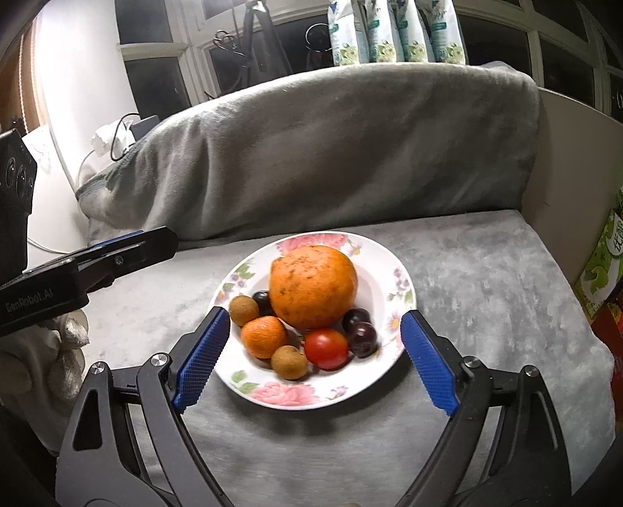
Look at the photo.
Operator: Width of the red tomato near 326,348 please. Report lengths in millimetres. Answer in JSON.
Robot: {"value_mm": 31}
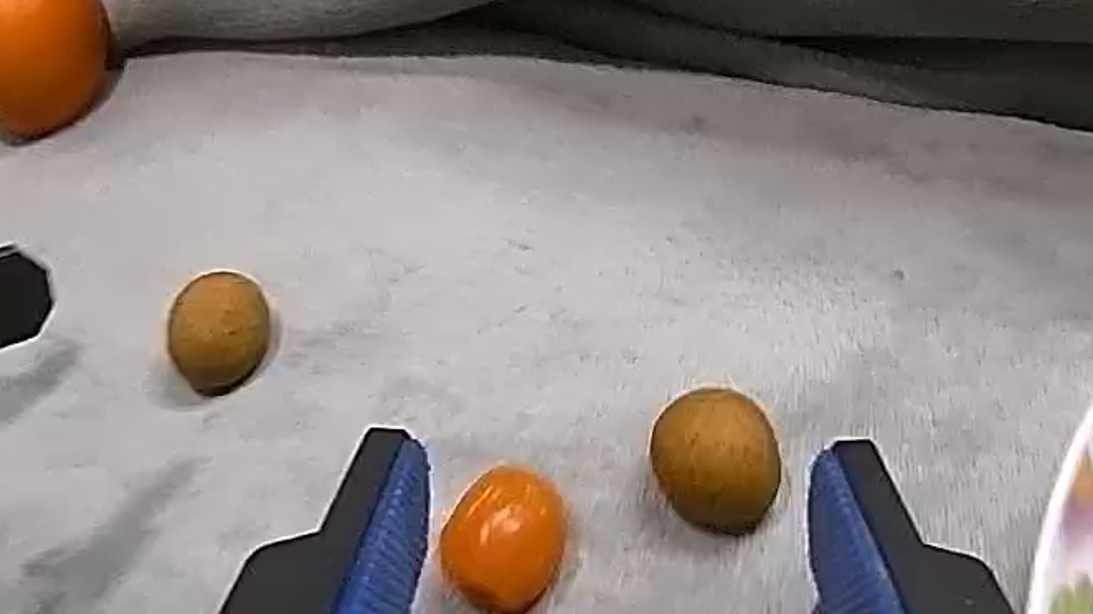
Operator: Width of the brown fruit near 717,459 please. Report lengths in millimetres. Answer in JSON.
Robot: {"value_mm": 25}
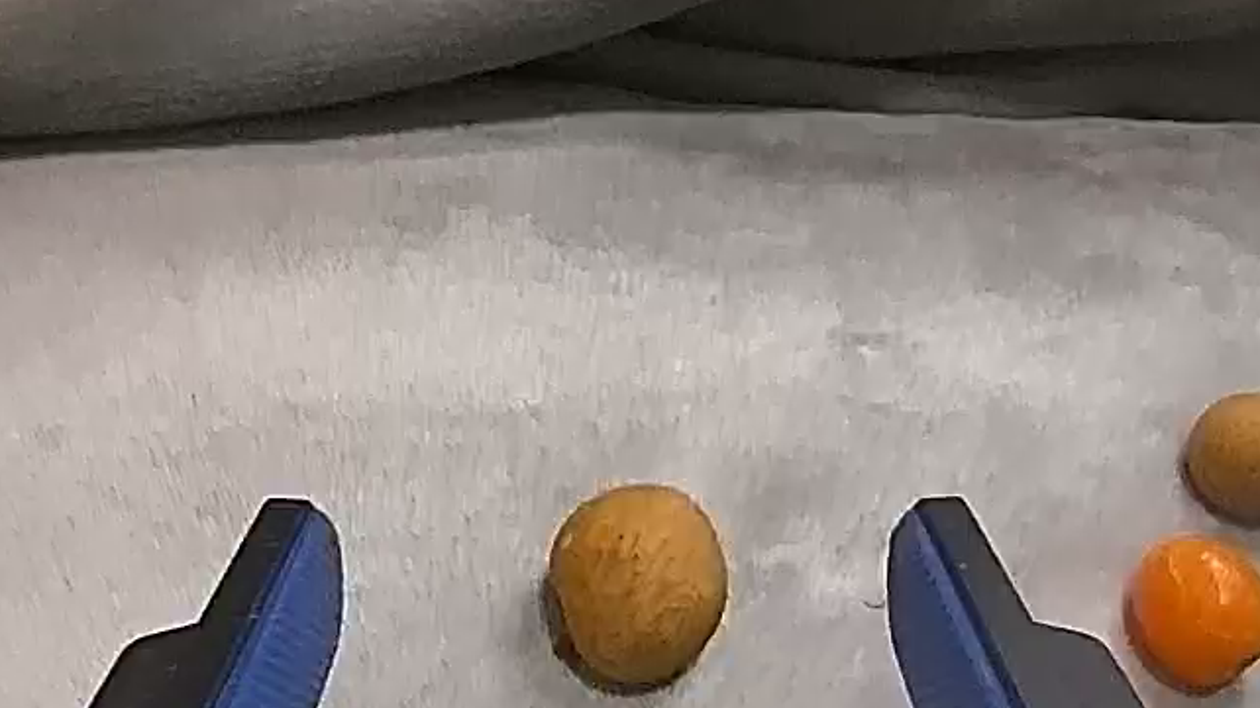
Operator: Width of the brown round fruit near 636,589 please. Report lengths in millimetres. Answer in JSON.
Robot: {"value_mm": 28}
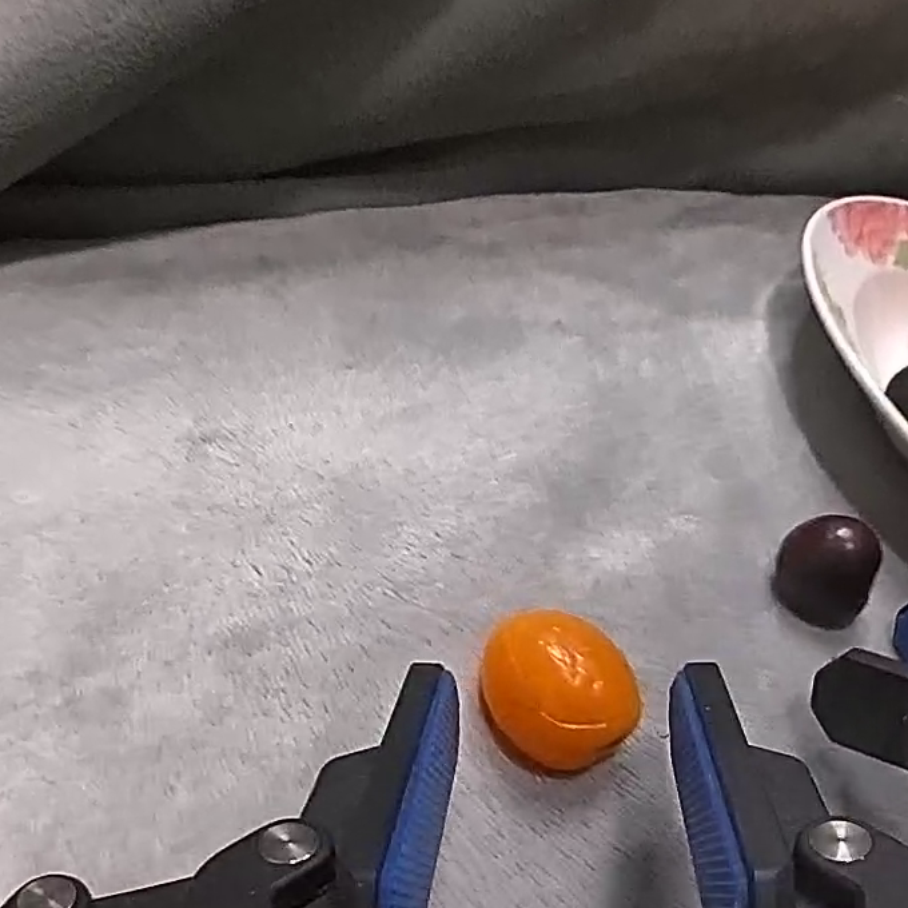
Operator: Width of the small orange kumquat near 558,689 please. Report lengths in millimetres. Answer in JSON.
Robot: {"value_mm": 29}
